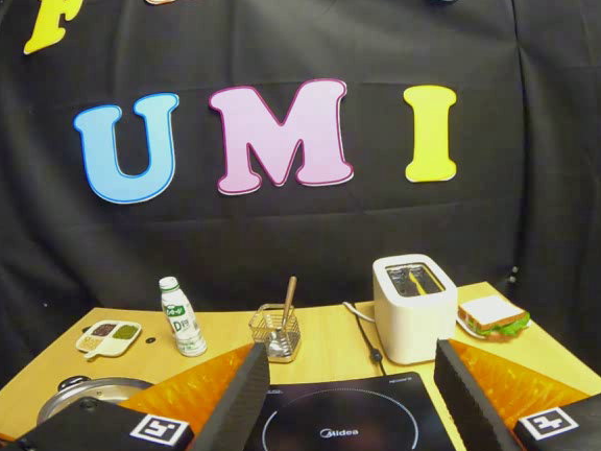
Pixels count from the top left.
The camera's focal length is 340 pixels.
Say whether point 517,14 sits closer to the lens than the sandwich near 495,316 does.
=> No.
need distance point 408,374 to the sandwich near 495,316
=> 24.2 cm.
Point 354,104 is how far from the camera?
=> 84.4 cm.
